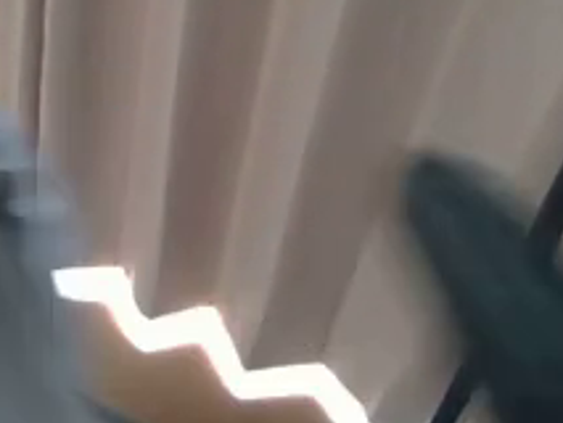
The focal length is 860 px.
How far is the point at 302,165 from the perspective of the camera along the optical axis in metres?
1.070

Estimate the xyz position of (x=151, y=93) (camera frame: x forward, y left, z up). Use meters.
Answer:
(1.075, 0.162, 0.147)

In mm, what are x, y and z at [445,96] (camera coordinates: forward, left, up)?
(962, -166, 120)

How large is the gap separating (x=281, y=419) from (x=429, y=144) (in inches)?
17.28

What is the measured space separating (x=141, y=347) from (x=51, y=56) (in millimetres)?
444

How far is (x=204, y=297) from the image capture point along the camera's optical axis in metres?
1.236

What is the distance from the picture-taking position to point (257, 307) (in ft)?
4.043

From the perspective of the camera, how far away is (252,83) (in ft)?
3.346

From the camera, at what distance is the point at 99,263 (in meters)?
1.272

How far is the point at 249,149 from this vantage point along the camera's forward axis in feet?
3.542

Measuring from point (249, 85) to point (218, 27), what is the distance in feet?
0.263

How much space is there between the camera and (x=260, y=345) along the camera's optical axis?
1.249 m

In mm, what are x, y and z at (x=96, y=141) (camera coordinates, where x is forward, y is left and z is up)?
(1131, 245, 93)

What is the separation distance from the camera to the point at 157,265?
3.992ft

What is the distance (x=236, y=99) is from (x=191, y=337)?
0.399m

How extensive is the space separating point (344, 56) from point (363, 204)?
0.623ft

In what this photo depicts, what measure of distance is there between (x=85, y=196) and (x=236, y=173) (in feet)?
0.764

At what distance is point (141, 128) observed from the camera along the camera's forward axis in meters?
1.124
